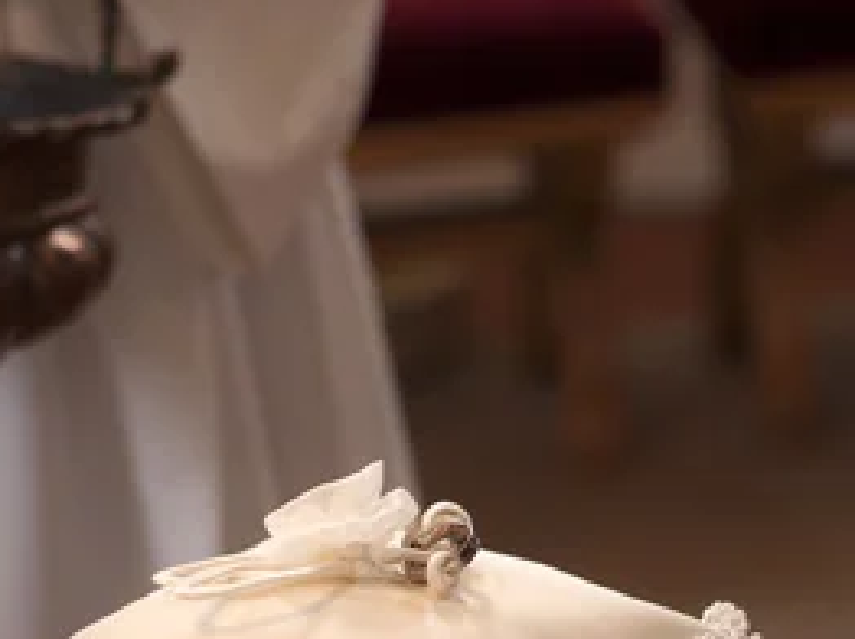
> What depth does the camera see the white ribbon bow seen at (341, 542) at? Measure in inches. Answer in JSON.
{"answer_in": 53.2}
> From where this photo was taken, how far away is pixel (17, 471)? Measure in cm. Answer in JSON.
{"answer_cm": 199.2}
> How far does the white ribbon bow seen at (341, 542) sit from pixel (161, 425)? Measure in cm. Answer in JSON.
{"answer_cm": 65.1}
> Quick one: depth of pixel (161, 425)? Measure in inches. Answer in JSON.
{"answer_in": 78.5}
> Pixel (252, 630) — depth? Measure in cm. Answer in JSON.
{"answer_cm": 134.5}
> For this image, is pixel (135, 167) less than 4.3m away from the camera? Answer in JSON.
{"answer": true}
